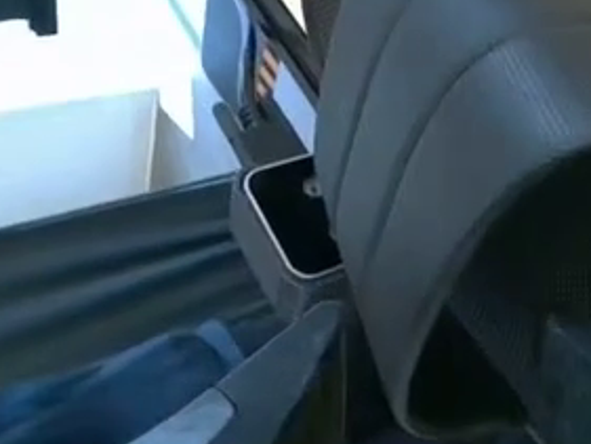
(1) Is the point at (581, 51) more remote from the camera than the point at (192, 379)?
Solution: no
(2) Is the point at (587, 81) more remote from the camera than the point at (118, 163)?
Solution: no
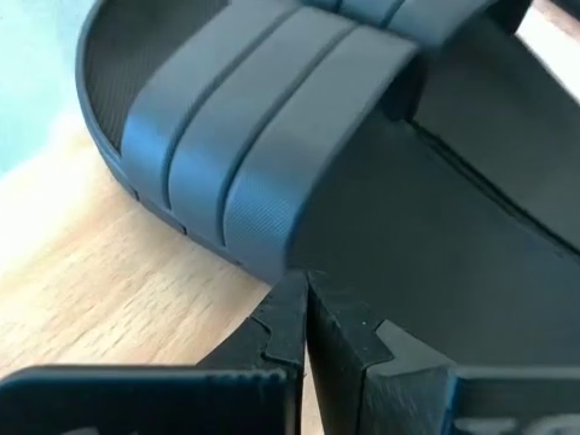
(3) Is the point at (476, 132) more remote from the camera than the point at (450, 324)?
Solution: yes
(4) Is the point at (311, 126) more remote from the camera than the point at (193, 326)?
Solution: no
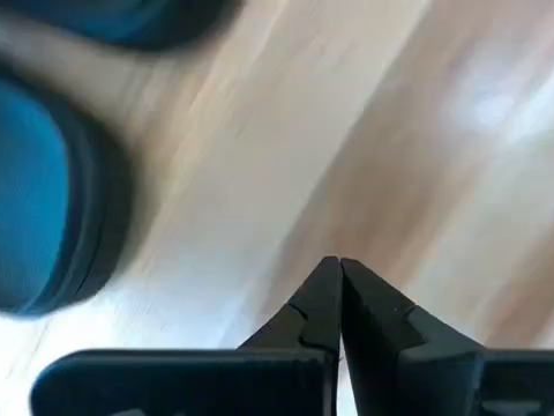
(5) Is the point at (357, 283) more remote from the camera than the point at (185, 260)?
Solution: no
